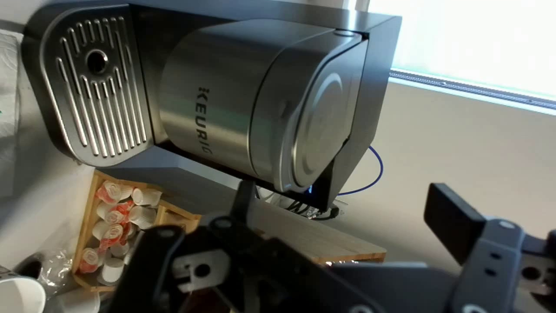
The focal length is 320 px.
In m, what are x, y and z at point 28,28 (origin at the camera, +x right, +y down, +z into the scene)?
(-0.264, -0.136, 0.335)

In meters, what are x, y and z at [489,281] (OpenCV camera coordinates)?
(0.053, 0.031, 0.080)

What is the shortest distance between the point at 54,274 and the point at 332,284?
1.666 ft

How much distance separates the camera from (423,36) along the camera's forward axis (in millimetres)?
920

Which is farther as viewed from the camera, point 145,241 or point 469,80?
point 469,80

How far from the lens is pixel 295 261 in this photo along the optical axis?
8.7cm

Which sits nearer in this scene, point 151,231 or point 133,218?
point 151,231

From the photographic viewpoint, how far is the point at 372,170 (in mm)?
1047

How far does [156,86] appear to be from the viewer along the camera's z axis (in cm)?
44.1

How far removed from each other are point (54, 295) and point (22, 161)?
20.7cm

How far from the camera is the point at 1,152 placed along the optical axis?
1.144 feet

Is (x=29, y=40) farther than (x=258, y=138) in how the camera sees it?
Yes

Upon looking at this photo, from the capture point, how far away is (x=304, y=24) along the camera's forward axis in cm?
34.2

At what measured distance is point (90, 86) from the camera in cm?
37.8

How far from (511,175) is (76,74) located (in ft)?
3.377

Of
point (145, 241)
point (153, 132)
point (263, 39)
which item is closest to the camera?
point (145, 241)

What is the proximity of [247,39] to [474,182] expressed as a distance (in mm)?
912

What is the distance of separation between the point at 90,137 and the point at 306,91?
1.014ft

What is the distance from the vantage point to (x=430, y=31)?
907mm

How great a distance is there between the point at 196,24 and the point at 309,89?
20.3 centimetres

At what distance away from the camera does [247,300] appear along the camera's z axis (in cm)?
9.9

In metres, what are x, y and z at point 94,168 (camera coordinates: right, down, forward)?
(-0.267, 0.016, 0.459)

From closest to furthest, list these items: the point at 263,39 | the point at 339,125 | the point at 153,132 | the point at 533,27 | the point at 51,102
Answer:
the point at 263,39 < the point at 339,125 < the point at 51,102 < the point at 153,132 < the point at 533,27
